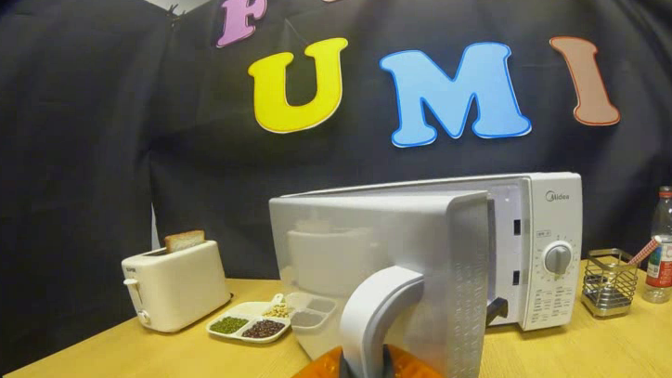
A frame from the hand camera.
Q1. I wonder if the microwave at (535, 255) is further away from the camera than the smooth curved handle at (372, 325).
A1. yep

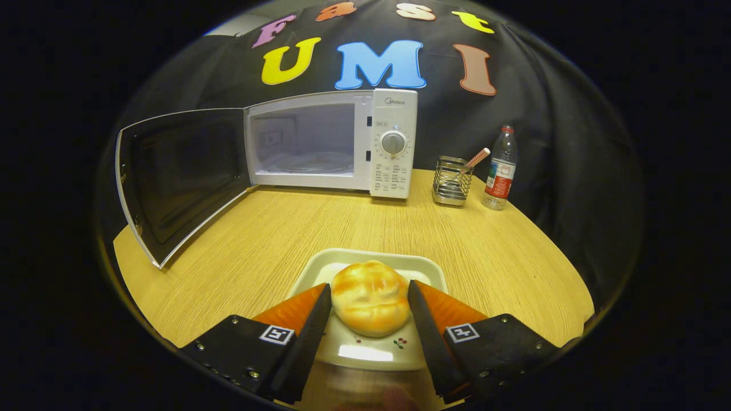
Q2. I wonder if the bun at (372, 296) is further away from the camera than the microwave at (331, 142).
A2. nope

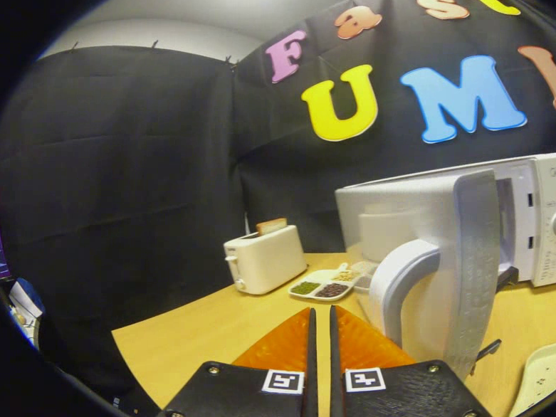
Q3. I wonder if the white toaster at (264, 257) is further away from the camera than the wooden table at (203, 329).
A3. yep

